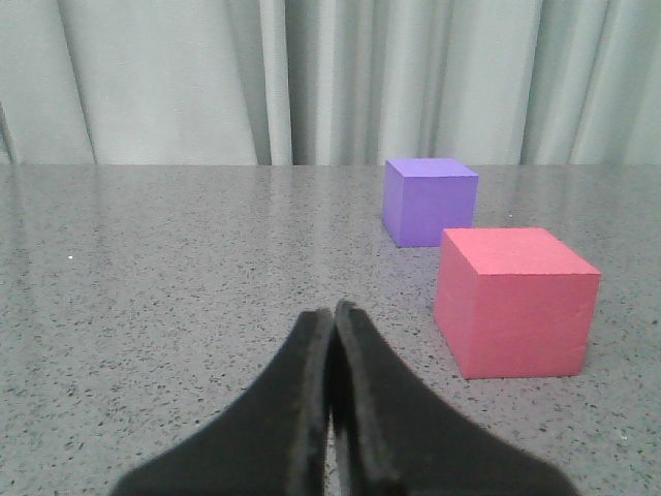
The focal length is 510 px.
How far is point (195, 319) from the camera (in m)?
0.303
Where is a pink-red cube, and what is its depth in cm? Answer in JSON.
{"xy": [517, 293], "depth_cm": 24.1}
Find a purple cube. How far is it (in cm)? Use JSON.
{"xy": [430, 193], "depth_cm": 39.7}
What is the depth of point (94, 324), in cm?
29.6
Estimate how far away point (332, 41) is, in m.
0.610
